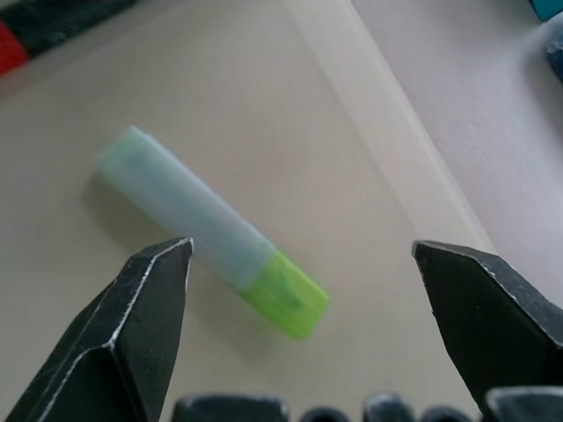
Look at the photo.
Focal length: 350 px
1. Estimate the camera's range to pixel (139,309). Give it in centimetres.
about 6.4cm
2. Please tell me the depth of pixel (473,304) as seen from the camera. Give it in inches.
about 2.9in
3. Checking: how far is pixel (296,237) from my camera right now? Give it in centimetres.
about 15.4cm
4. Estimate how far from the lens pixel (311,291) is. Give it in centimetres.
about 14.7cm
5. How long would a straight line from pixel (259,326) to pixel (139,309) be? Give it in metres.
about 0.080m
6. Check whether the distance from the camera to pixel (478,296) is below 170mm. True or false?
true
